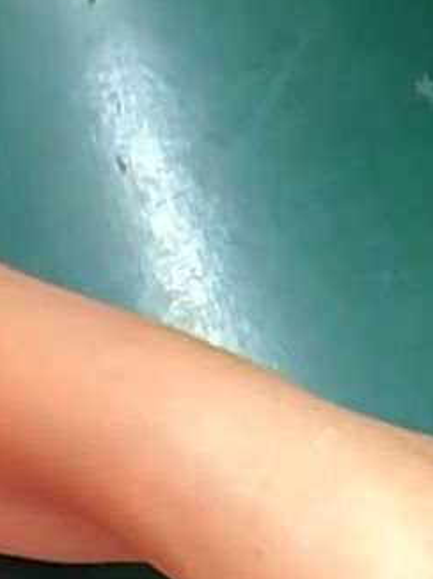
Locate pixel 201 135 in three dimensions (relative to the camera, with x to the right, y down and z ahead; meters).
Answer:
(-0.004, -0.045, 0.310)

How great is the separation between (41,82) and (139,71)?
0.097 feet

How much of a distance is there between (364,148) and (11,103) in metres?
0.11

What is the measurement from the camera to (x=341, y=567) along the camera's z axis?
0.451ft

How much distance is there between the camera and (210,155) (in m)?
0.31

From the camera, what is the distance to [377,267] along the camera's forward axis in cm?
28.6

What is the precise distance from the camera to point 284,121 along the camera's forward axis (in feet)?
1.02

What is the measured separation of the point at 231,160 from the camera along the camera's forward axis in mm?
305

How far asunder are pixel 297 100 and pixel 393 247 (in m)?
0.06

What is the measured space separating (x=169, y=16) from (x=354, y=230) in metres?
0.10

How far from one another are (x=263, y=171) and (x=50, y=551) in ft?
0.46

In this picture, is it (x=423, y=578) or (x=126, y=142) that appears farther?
(x=126, y=142)

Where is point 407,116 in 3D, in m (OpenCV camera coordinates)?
(0.057, -0.052, 0.310)

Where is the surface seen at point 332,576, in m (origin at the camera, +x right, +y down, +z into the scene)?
(0.016, 0.039, 0.137)

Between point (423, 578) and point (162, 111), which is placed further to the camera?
point (162, 111)

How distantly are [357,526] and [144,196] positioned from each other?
0.17 meters

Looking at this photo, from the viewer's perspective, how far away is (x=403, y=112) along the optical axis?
0.31 meters

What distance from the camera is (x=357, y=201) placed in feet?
0.97

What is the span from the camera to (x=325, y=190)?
299 millimetres

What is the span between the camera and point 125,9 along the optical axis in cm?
33.9
